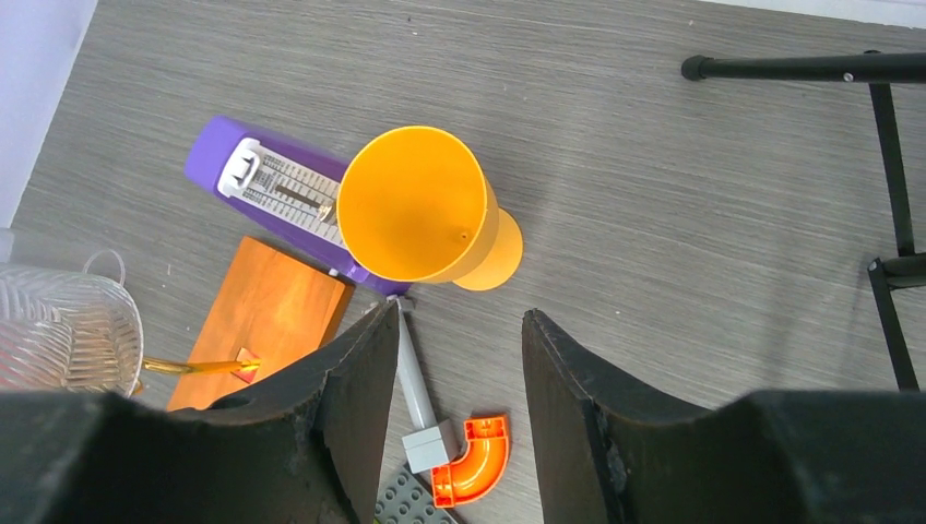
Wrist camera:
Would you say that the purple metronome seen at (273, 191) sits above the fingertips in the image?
Yes

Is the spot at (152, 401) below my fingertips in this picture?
Yes

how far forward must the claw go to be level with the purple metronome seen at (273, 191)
~0.121 metres

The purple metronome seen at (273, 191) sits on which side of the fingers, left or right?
Left

